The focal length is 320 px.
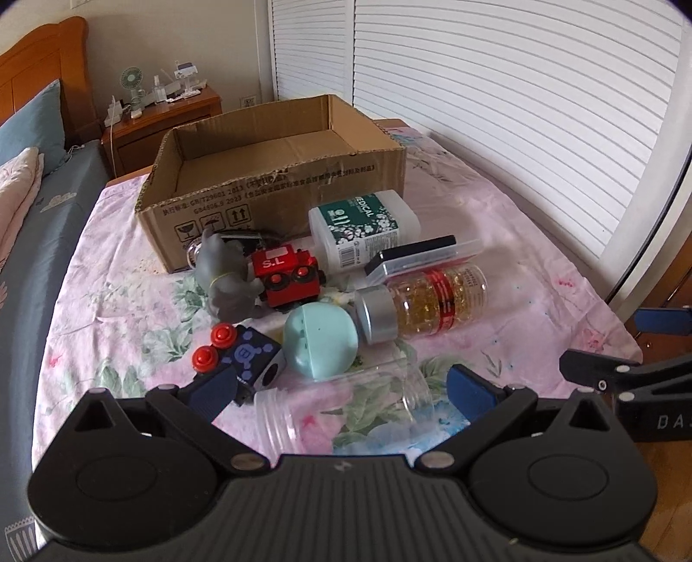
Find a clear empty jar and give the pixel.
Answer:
(341, 407)

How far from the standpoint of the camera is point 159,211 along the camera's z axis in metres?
0.230

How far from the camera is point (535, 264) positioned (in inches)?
11.08

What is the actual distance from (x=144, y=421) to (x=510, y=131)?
59.0 cm

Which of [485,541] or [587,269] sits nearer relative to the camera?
[485,541]

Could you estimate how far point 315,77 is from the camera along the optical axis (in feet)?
3.188

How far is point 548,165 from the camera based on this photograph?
16.14 inches

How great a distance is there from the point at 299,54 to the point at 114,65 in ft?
2.718

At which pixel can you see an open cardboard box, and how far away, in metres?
[277,172], 0.250 metres

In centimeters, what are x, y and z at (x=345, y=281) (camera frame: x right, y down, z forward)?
(0.2, -0.8, 27.4)

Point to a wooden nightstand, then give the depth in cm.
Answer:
(169,116), 90.1 cm

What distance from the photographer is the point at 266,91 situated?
135.3cm

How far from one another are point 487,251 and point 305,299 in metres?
0.183

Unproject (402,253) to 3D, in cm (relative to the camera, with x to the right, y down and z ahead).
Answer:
(4.2, -2.6, 22.7)

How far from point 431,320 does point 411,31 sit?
0.640 metres

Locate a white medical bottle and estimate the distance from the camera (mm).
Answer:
(363, 228), 256 mm

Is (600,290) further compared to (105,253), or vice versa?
(600,290)

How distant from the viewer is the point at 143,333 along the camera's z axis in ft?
0.782

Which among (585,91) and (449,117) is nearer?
(585,91)

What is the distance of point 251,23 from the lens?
1070mm

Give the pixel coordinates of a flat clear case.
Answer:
[419, 255]

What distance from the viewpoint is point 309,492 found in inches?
1.98

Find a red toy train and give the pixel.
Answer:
(287, 272)
